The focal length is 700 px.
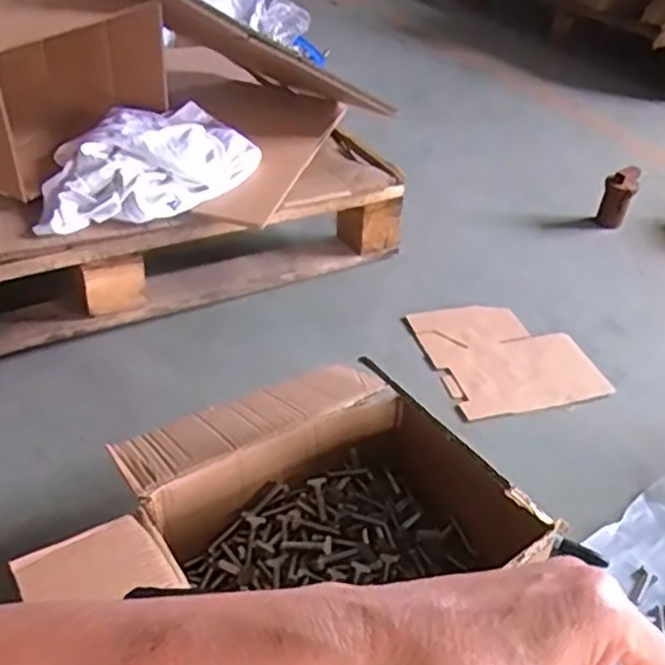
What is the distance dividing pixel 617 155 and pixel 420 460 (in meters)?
1.29

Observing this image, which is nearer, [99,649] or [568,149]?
[99,649]

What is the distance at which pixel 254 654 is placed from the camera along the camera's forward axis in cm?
21.8

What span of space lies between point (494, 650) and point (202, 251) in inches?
43.17

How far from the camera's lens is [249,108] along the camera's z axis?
5.185ft

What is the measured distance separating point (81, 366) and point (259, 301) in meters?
0.31

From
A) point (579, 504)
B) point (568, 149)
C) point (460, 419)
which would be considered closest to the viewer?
point (579, 504)

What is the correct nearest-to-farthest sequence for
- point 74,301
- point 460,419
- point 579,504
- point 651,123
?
point 579,504 → point 460,419 → point 74,301 → point 651,123

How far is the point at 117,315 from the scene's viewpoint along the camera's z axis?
3.724 ft

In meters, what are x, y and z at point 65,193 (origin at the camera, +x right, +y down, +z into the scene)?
(-0.398, -0.206, 1.034)

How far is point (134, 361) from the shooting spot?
42.15 inches

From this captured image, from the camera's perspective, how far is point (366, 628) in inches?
8.65

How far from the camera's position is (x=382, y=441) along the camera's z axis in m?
0.84

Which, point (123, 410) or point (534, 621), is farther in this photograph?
point (123, 410)

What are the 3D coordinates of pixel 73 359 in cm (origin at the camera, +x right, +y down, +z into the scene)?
(-40.8, 4.2, 109.3)

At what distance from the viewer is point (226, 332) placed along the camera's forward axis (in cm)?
110.9

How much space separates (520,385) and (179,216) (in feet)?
1.94

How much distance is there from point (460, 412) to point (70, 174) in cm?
69.1

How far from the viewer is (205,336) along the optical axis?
1108 mm

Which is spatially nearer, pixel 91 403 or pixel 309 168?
pixel 91 403

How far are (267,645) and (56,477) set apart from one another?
0.78 m

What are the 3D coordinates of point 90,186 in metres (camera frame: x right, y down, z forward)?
(-0.364, -0.220, 1.048)

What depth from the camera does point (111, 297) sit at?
3.665ft
